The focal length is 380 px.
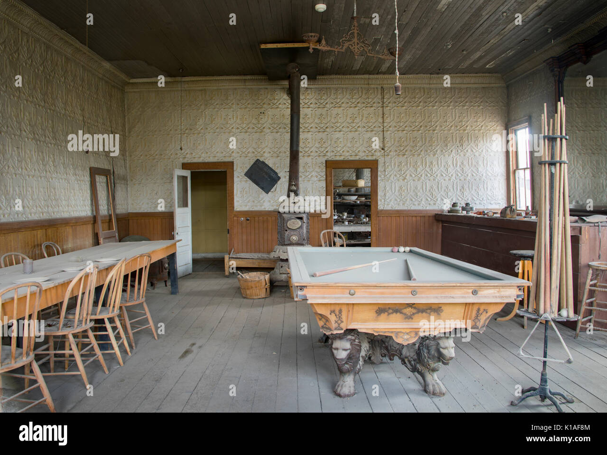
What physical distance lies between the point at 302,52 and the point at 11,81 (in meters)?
4.18

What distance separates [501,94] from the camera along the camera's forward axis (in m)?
7.98

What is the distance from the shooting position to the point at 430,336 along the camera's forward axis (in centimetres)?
282

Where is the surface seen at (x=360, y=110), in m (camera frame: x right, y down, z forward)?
(1.21, -2.49, 8.05)

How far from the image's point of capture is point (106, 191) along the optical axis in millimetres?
7195

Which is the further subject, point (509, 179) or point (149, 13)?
point (509, 179)

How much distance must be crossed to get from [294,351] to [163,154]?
19.5 feet

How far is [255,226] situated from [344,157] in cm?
240

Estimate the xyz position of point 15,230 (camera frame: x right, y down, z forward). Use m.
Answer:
(-3.66, 0.04, 4.84)

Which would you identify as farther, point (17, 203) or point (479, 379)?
point (17, 203)

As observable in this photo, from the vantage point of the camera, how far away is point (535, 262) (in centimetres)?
275

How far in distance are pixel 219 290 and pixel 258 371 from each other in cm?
333

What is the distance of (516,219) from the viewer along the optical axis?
5.27 m

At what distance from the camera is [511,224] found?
5323 mm

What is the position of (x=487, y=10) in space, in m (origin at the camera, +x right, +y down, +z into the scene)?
(2.57, -3.02, 5.29)

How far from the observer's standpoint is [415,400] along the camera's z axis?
2.78 metres

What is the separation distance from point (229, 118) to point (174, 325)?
496 centimetres

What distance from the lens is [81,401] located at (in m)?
2.79

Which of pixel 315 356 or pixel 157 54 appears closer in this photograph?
pixel 315 356

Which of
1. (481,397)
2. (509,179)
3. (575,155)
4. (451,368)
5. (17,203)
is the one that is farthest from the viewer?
(509,179)

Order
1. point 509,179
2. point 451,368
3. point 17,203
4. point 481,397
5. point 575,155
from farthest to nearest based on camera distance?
1. point 509,179
2. point 575,155
3. point 17,203
4. point 451,368
5. point 481,397

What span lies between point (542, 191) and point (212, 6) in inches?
184

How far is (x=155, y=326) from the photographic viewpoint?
4505 millimetres
